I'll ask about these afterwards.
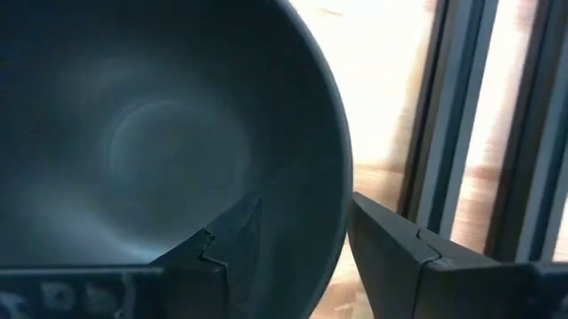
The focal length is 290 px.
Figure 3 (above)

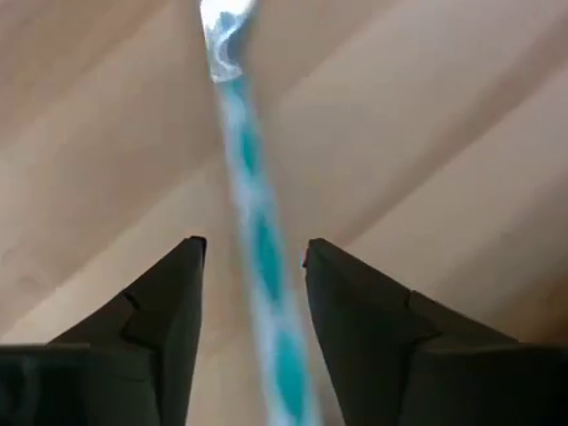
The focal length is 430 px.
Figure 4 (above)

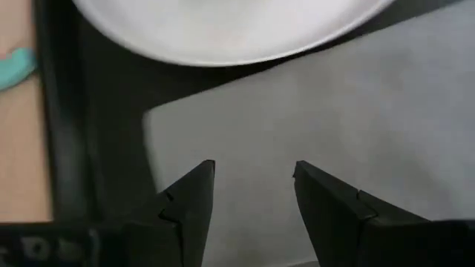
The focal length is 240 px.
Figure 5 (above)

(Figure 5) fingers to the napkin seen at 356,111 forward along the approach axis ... 3.5 centimetres
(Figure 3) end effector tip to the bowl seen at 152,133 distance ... 9.6 centimetres
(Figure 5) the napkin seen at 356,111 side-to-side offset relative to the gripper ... Right 5.7 centimetres
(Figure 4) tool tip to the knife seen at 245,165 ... 3.3 centimetres
